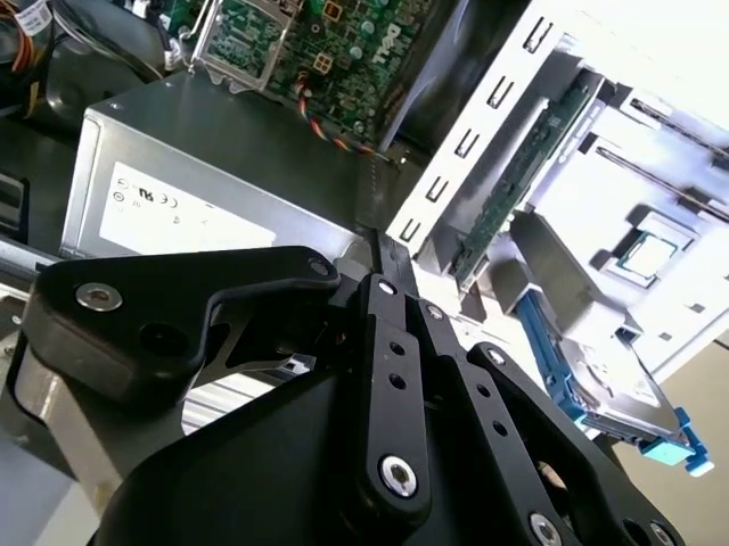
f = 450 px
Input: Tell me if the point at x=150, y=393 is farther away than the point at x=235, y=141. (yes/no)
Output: no
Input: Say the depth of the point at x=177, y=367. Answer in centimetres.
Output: 6.6 centimeters
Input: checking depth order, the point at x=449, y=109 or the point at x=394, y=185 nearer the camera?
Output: the point at x=449, y=109
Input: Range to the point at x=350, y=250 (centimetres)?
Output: 22.3 centimeters
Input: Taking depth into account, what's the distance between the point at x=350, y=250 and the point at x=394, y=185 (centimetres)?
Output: 9.3 centimeters
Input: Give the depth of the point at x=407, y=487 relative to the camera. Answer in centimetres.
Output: 6.1 centimeters
